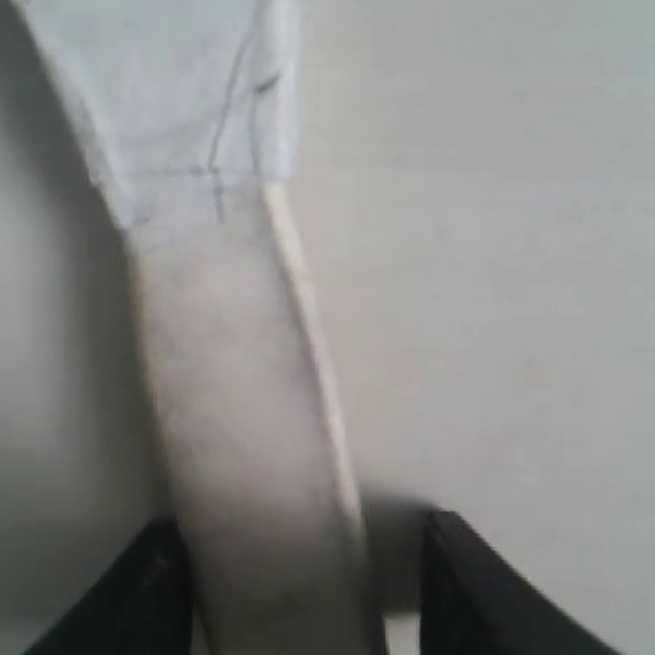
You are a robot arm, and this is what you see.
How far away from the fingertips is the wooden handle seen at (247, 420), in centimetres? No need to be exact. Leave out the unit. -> 3
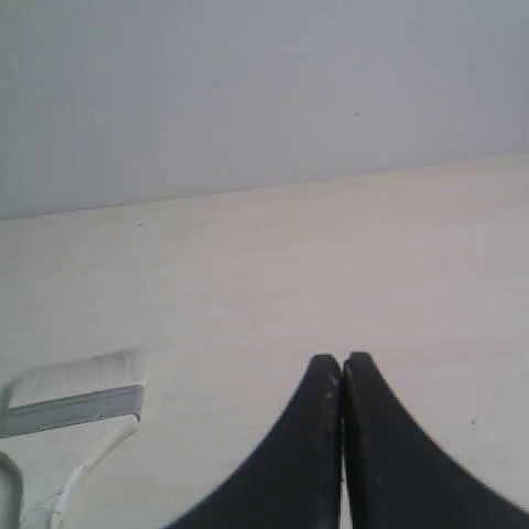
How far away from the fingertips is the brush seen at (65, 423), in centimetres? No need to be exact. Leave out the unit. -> 34
